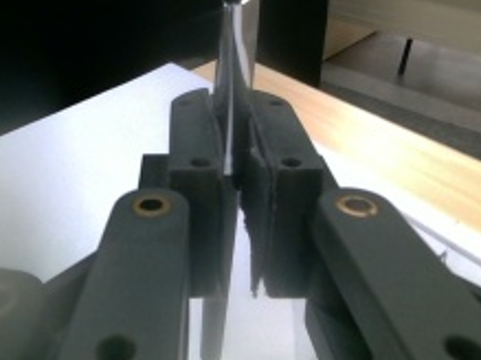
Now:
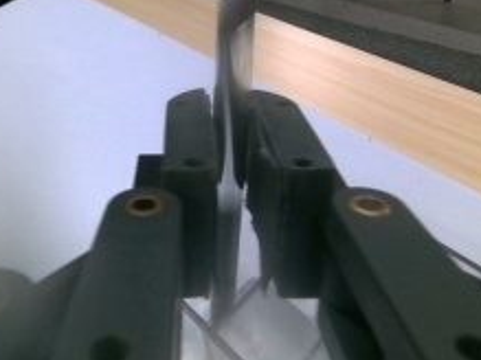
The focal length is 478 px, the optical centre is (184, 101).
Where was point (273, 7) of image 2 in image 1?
[346, 93]
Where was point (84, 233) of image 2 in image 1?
hidden
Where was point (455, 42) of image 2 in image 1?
out of view
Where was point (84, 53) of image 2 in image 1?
hidden
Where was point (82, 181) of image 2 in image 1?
hidden
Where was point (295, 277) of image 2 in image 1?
on the gripper
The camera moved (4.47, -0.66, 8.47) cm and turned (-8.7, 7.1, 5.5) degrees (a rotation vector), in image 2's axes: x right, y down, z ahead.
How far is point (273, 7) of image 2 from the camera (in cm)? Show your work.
In image 1: (346, 93)
Lens distortion: small
Corrected for the turn = (346, 93) rotated by (8.7, -7.1, -5.5) degrees = (279, 9)
Disparity in x = 279 - 273 = 6 px, too small to triangulate
Depth by eye ~ 170.0 cm
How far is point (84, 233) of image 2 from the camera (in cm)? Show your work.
In image 1: hidden, so can't triangulate
Depth by eye ~ 26.8 cm
